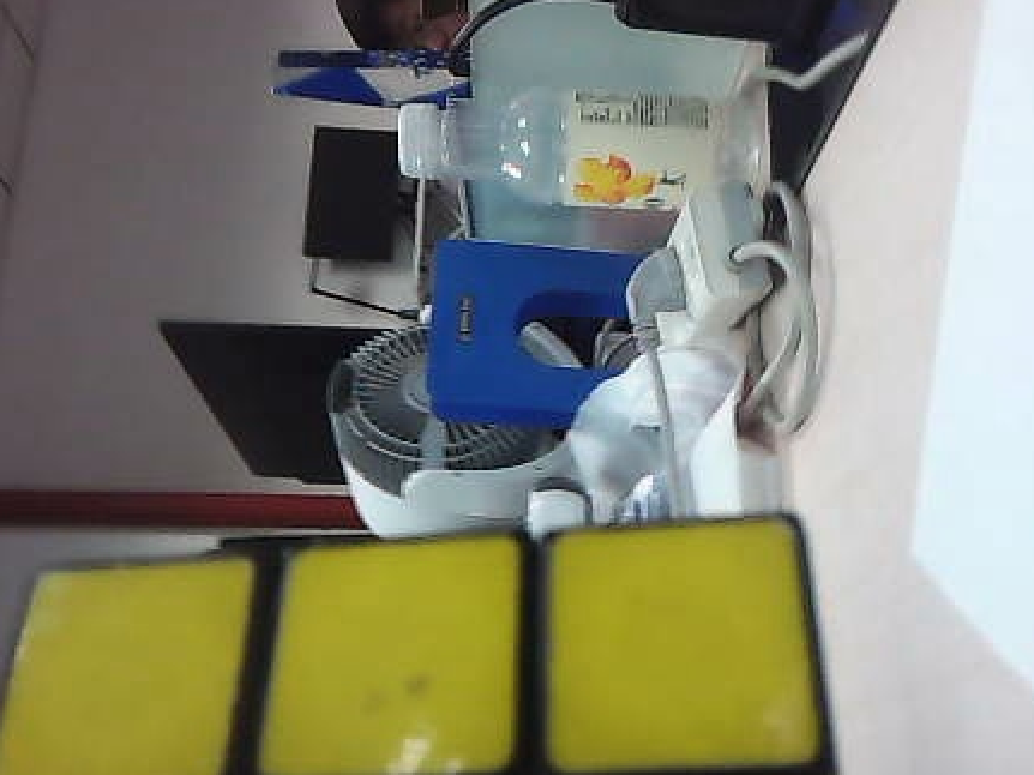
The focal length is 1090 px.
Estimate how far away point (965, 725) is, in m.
0.331
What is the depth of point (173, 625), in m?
0.076
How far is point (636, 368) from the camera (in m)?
0.707
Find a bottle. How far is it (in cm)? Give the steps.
Pixel: (579, 149)
Endpoints: (573, 206), (580, 91)
Size in the image = √((580 − 573)² + (206 − 91)²) = 115 px
Real size ≈ 6.2 cm
Distance from the camera = focal length × real size ÷ size in the image = 1090 × 6.2 ÷ 115 = 58.8 cm
